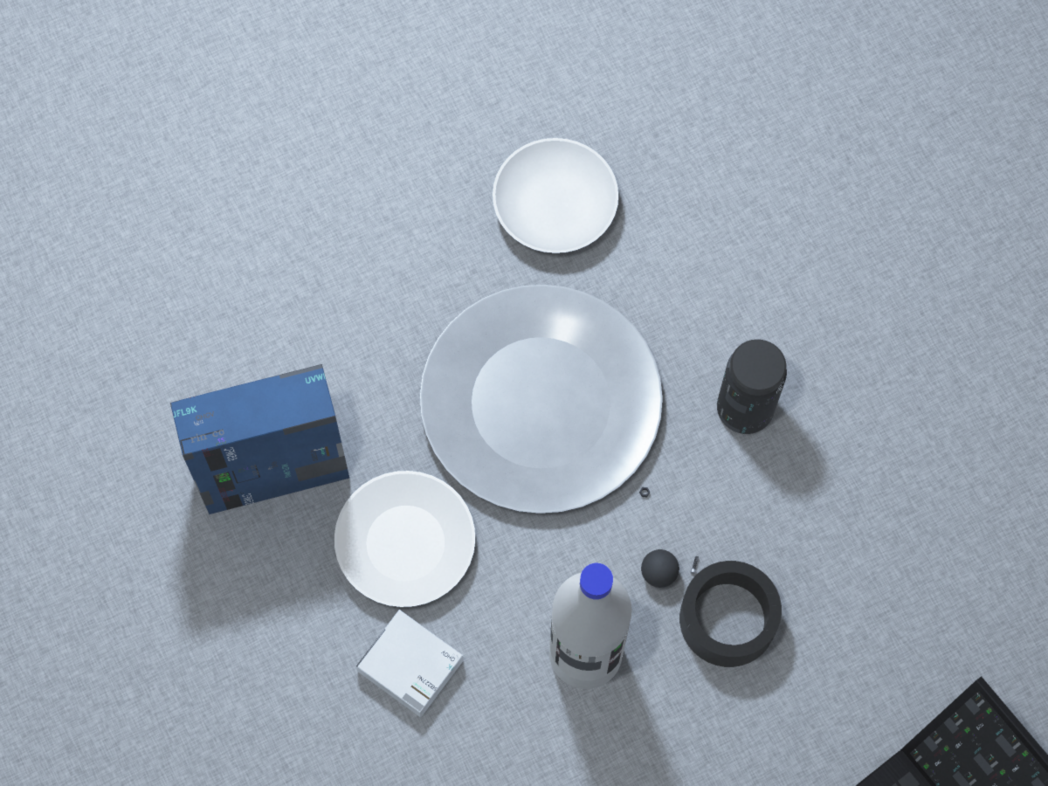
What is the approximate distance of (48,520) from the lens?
2.33m

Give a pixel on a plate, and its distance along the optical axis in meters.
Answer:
(404,538), 2.318 meters

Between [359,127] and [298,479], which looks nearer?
[298,479]

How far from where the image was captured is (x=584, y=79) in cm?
250.4

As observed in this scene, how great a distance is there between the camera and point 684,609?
224.9 cm

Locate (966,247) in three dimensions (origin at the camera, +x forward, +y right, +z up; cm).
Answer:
(243.7, 49.0, 16.1)

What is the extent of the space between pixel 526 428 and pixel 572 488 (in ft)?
0.28

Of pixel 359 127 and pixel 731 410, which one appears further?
pixel 359 127

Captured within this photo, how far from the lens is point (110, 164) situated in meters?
2.46

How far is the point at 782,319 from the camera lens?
2408 mm

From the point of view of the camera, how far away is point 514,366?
238.3cm

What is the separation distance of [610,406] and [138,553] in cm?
52.5

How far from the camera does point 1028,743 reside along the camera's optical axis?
2.06 meters

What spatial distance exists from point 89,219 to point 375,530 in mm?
484

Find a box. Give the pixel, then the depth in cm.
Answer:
[410, 663], 224.9 cm

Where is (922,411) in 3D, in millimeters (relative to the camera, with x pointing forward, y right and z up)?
(2373, 430, -20)

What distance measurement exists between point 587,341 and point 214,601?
0.49 m

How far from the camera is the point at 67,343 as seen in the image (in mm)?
2393
